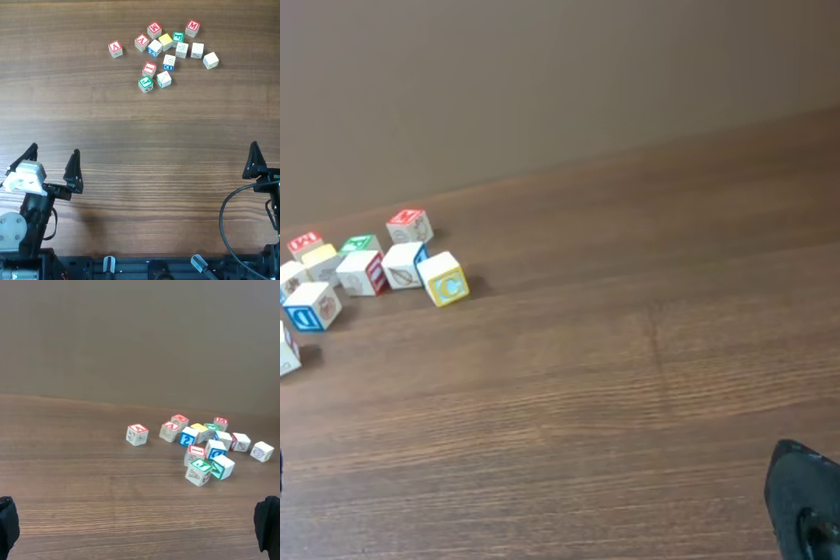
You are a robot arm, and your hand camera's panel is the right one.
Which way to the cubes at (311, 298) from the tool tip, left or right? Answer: Left.
